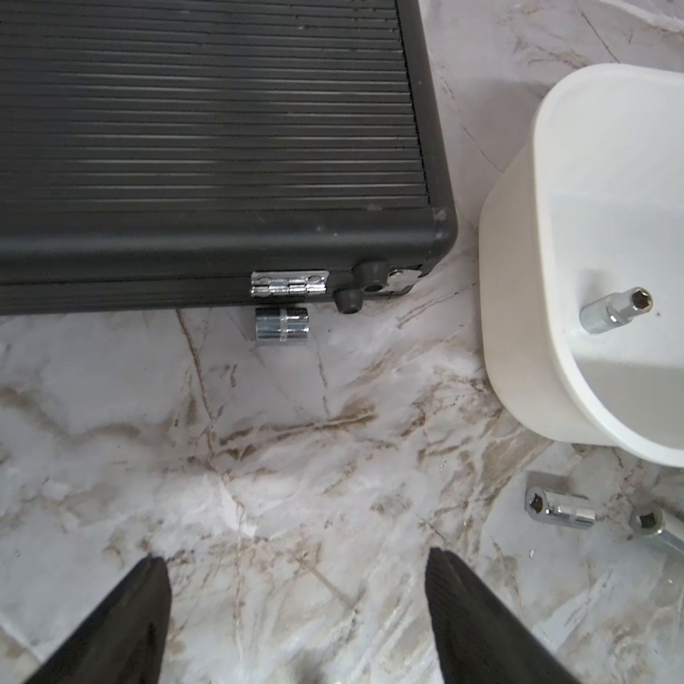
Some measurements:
(1) Which side of the fingers is the small silver socket at [611, 312] on, and how far over, in centimeters?
Solution: 16.1 right
(2) Does the TCP fall short of the small silver socket at [611, 312] after 6.8 cm along its heading?
Solution: Yes
(3) Based on the hand-eye camera, up or down to aim at the small silver socket at [611, 312]?
Solution: up
